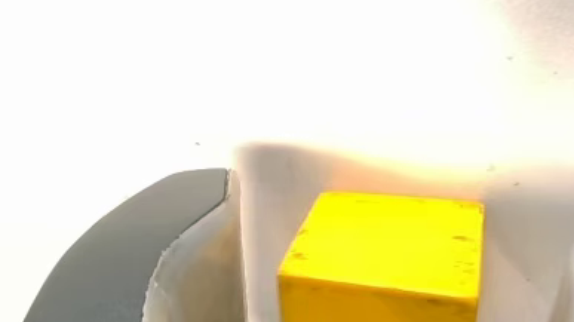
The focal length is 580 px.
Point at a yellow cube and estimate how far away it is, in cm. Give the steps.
Position in the image: (380, 272)
Opposite edges: (279, 295), (477, 309)
Span in pixels = sqrt((477 - 279)^2 + (309 - 295)^2) = 198 px
Physical span ≈ 3.8 cm
Depth = focal length * physical span / span in pixels = 580 * 3.8 / 198 = 11.1 cm
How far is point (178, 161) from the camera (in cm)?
17.0
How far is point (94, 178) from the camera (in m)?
0.186
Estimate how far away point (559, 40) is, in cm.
11.8
